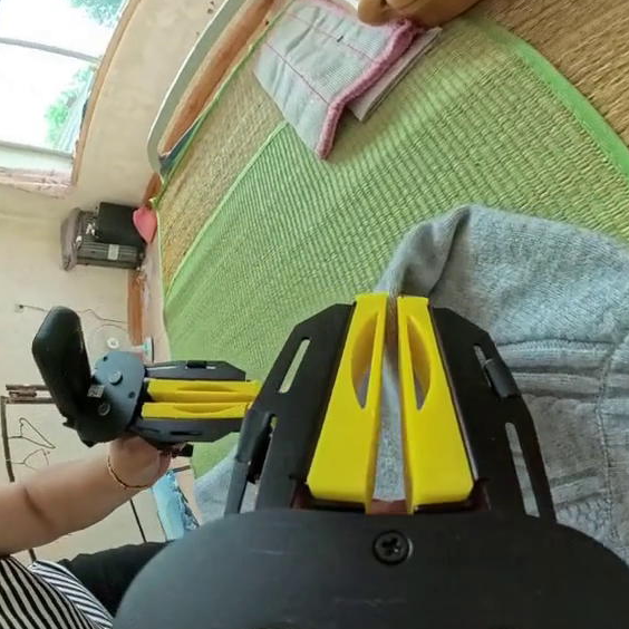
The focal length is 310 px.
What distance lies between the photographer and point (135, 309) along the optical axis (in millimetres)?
3996

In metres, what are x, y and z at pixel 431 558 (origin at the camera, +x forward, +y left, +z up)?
(0.041, -0.017, -0.042)

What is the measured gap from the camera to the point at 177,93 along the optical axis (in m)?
0.713

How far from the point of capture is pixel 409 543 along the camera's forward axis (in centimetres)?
4.4

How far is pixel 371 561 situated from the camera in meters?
0.043

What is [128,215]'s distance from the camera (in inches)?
142.73

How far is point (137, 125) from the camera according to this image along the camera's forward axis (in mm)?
2745

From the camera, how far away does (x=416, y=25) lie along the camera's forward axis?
25.2cm

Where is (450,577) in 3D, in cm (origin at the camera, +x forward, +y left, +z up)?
(3.8, -1.9, -4.4)

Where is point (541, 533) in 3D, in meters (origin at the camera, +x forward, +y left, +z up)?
(0.038, -0.038, -0.041)

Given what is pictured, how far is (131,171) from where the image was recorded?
10.680 ft

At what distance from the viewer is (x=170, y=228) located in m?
0.838
